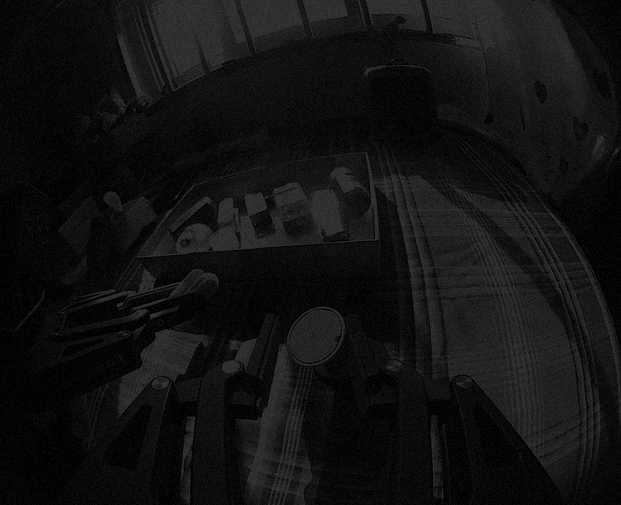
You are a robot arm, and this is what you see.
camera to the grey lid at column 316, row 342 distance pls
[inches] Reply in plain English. Roughly 4.0 inches from the viewpoint.
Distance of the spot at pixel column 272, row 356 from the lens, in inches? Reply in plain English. The camera is 3.7 inches from the spot at pixel column 272, row 356.
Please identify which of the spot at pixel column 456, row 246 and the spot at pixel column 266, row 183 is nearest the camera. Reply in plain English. Looks like the spot at pixel column 456, row 246.
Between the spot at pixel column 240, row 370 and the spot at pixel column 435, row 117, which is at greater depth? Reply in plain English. My answer is the spot at pixel column 435, row 117.
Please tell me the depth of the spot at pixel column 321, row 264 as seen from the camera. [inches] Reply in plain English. I'd estimate 6.8 inches.
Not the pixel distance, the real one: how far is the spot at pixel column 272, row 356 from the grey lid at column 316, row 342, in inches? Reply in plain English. The distance is about 0.8 inches.
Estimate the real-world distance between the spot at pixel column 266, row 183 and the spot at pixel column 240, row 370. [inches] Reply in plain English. Close to 10.0 inches.
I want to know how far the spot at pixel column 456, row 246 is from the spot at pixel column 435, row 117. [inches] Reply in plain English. The distance is about 10.0 inches.
